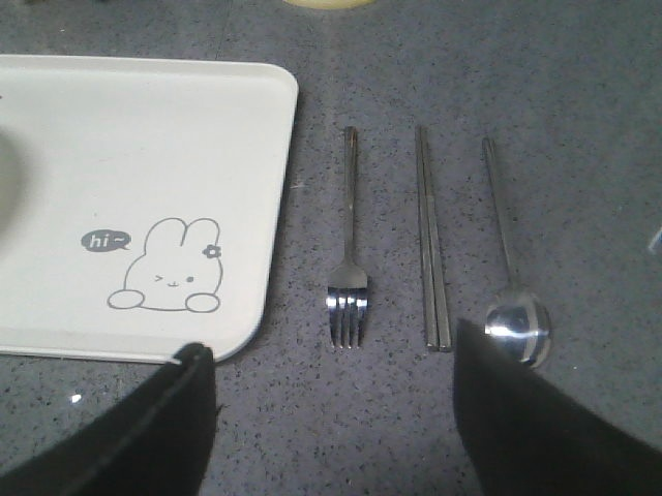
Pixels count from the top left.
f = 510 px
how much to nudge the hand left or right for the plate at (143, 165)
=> 0.142 m left.
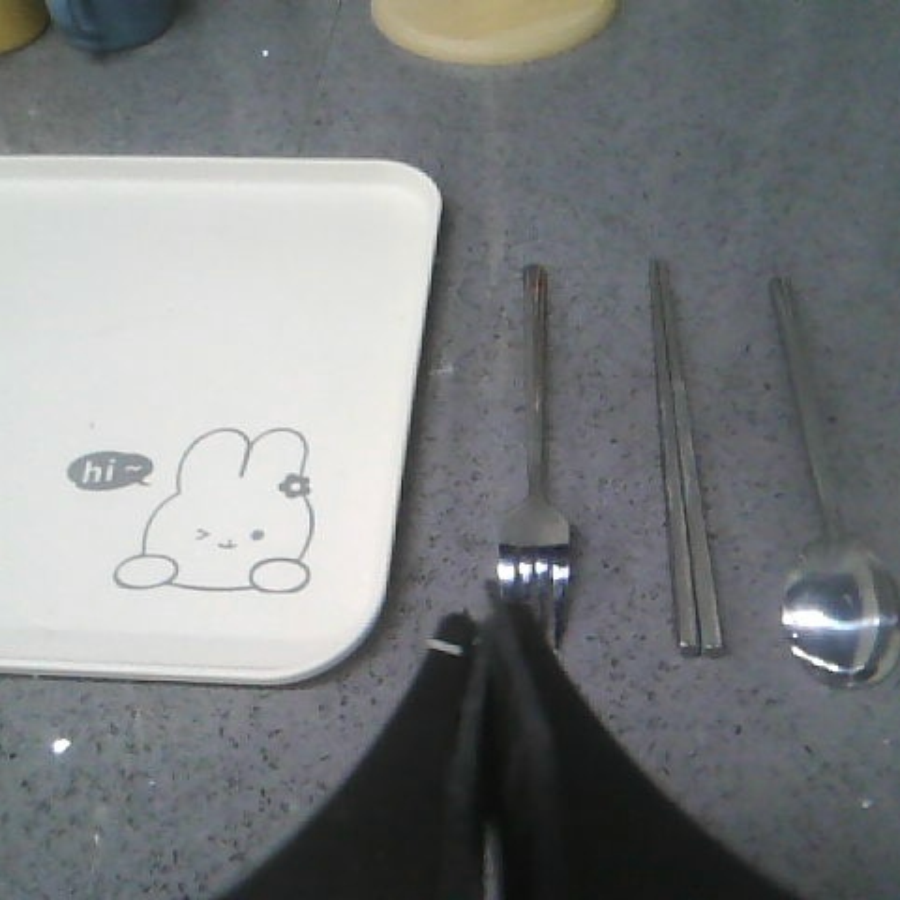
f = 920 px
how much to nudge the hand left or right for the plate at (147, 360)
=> 0.140 m left.
